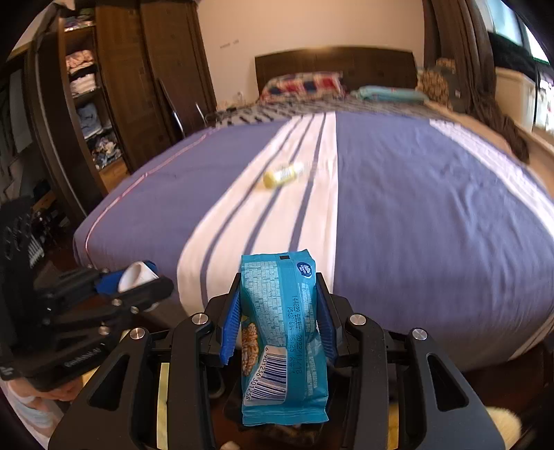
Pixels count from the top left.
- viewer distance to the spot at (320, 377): 8.4 cm
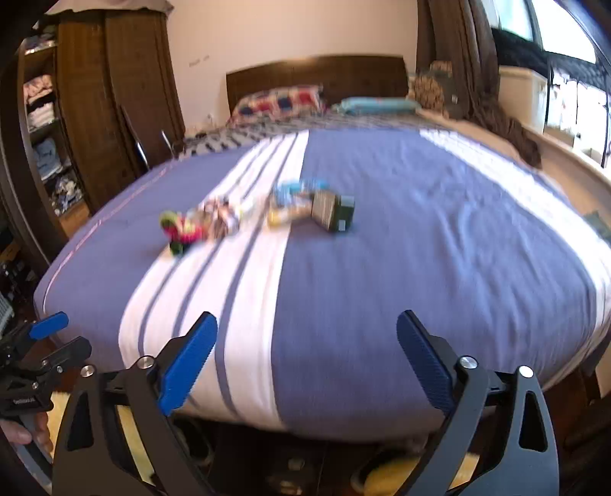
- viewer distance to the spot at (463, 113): 102.0 cm
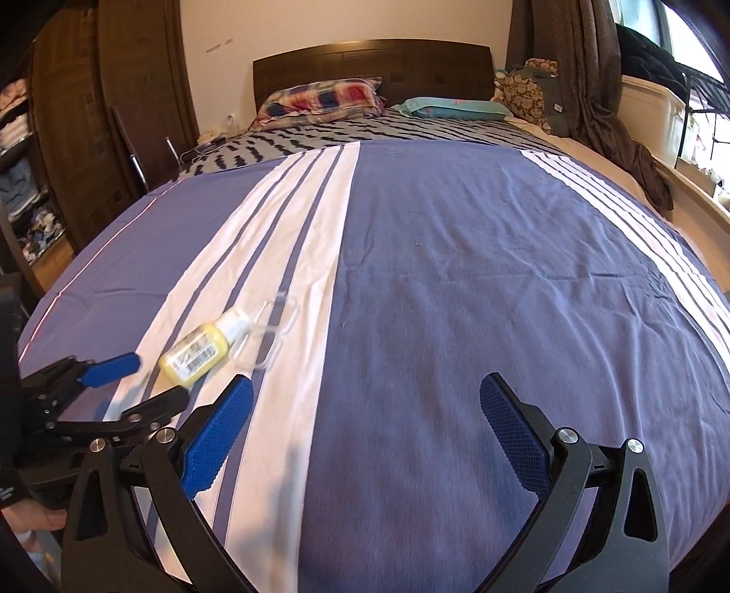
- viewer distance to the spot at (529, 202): 36.2 cm
